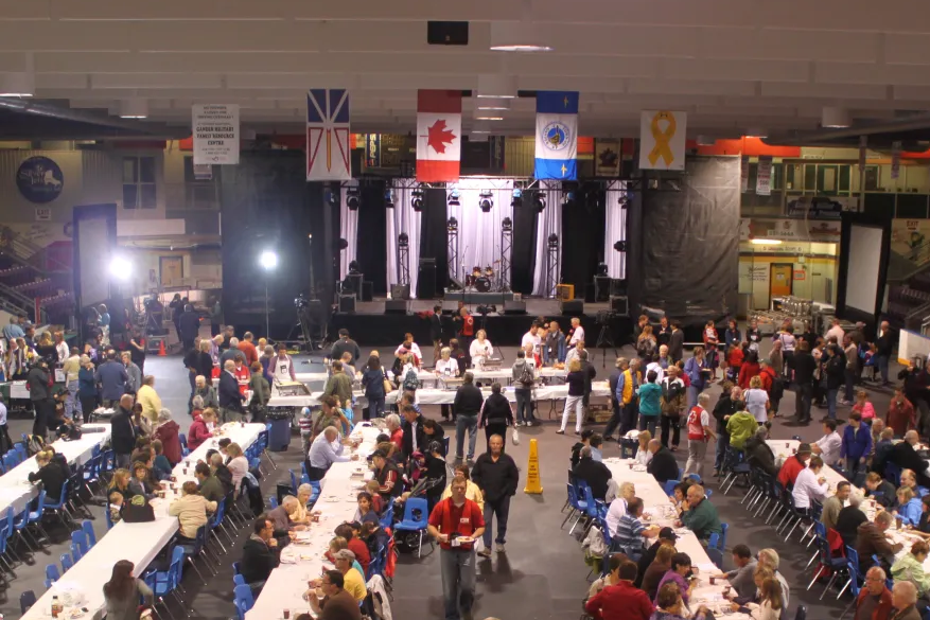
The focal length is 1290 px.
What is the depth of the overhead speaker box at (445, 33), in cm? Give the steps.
Edge pixels: (426, 33), (469, 33)
True size: about 31.4 cm
Apparent size = 469 - 426 = 43 px
Distance from the camera = focal length * true size / apparent size = 1290 * 31.4 / 43 = 942.0 cm
